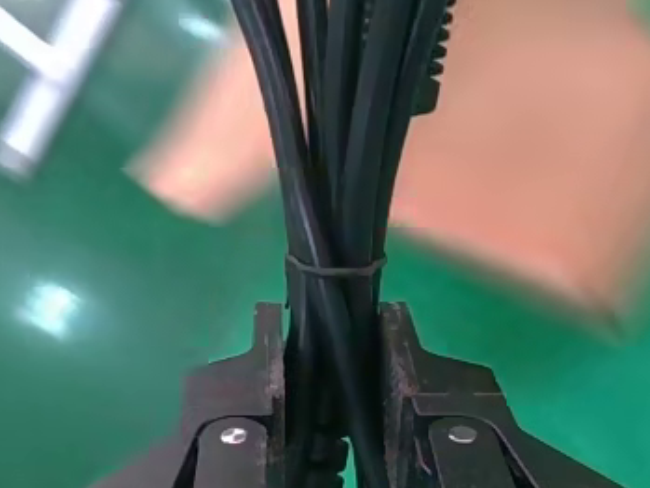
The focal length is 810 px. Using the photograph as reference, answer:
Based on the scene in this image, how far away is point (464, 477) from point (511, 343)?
28.6cm

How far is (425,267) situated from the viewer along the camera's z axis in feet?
1.366

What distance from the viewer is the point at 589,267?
38.2 centimetres

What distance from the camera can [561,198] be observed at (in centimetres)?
40.0

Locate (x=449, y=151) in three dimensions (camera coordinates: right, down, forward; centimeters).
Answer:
(6.4, -4.7, 43.4)

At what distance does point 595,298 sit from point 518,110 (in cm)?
10.7

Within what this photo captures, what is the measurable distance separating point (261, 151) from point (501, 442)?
0.369 meters

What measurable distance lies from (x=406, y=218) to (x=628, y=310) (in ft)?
0.393

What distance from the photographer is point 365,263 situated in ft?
0.482

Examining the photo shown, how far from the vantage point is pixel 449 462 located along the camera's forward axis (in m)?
0.112

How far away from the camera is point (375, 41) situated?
0.135 metres

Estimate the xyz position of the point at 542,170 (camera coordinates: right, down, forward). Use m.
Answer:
(0.106, -0.035, 0.409)

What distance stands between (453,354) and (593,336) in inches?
2.55

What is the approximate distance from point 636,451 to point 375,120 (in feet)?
0.877

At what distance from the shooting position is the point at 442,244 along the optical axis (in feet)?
1.368

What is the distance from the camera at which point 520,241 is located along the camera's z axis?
40.1cm

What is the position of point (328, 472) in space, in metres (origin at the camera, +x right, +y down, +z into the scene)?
(0.001, 0.046, 0.161)

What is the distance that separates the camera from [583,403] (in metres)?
0.363
